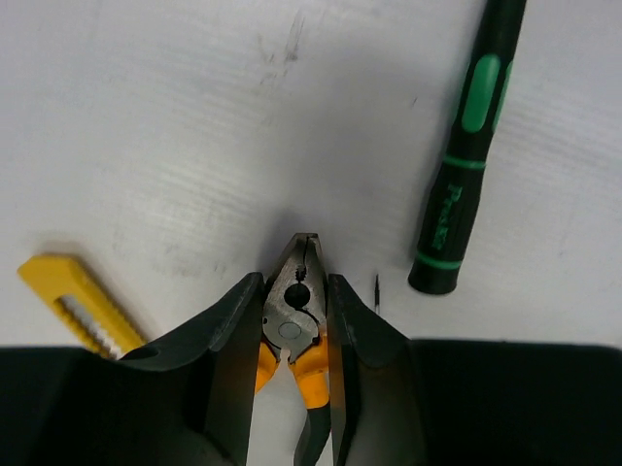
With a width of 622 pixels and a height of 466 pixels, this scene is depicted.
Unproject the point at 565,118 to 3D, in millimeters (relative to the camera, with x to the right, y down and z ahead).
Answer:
(84, -39, 122)

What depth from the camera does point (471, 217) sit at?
126 millimetres

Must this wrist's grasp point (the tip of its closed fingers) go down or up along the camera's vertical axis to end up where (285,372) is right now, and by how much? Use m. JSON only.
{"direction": "down", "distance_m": 0.045}

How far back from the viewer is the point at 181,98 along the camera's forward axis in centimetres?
12.2

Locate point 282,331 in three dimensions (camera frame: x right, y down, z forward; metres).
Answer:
(-0.009, 0.035, 0.145)

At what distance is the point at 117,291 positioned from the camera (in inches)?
6.18

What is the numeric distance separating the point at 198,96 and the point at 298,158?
0.038 metres

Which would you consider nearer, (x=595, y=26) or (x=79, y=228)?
(x=595, y=26)

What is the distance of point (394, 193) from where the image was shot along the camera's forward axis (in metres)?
0.135

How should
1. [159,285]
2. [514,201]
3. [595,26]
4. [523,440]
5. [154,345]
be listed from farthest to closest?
[159,285], [514,201], [595,26], [154,345], [523,440]

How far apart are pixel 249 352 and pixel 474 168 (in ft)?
0.289

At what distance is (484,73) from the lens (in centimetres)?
10.7

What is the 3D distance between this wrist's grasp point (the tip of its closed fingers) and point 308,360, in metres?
0.032

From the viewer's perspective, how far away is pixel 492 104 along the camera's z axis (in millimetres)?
110

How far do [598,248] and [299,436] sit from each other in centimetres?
16.1

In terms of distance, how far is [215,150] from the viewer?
0.129 metres

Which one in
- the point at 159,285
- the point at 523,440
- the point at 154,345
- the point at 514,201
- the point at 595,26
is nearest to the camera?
the point at 523,440

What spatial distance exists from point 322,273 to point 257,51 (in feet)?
0.247

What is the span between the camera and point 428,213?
0.129 meters

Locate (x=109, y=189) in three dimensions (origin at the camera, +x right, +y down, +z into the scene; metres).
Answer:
(-0.072, -0.018, 0.137)

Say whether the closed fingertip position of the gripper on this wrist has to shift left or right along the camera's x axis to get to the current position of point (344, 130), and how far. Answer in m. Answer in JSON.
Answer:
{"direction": "right", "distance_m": 0.018}

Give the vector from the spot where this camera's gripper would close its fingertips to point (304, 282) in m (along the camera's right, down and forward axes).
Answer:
(0.005, -0.001, -0.012)

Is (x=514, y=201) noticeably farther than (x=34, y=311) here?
No

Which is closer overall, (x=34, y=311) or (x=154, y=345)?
(x=154, y=345)

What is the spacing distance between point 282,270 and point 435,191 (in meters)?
0.059

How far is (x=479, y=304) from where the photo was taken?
15.6 cm

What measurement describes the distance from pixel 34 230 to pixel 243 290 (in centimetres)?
9.0
